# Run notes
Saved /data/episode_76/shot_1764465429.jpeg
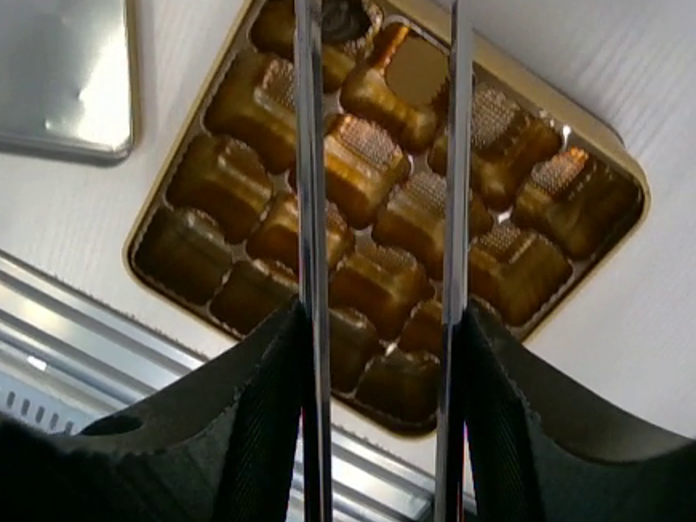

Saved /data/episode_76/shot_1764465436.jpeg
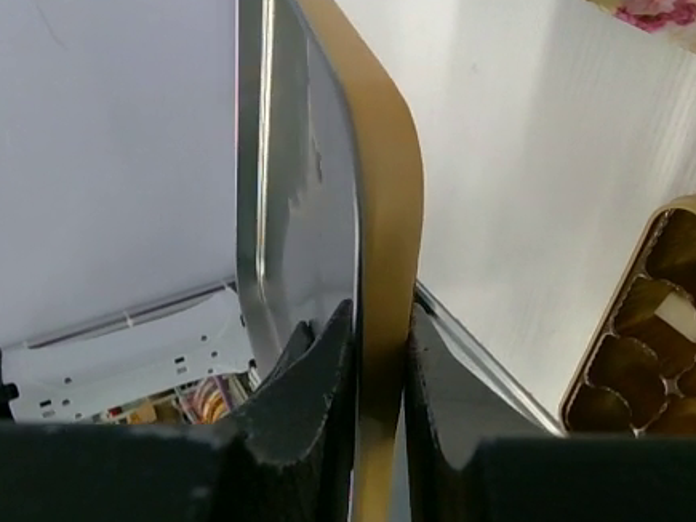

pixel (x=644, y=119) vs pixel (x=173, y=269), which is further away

Pixel (x=173, y=269) is further.

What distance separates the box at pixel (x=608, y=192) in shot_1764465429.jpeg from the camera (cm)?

The depth is 26.9 cm.

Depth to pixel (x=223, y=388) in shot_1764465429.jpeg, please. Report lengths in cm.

That's 9.1 cm.

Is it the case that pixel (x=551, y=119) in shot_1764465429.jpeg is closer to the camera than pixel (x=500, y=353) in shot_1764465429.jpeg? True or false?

False

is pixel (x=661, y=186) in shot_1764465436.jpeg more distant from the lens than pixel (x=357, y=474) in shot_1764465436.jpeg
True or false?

True

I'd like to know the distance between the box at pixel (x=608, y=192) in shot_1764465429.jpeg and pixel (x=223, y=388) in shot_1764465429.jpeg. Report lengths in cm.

Somewhere around 22.8 cm.

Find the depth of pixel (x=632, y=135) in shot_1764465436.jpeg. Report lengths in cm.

Close to 34.0 cm.

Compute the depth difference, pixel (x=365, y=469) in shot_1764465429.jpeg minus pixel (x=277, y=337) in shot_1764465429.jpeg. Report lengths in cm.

The gap is 30.8 cm.

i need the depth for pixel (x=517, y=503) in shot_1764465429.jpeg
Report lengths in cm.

I'd say 7.1 cm.

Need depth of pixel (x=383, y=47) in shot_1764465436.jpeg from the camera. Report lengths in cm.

52.7 cm from the camera.

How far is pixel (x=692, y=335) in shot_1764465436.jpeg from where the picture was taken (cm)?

That's 30.3 cm.

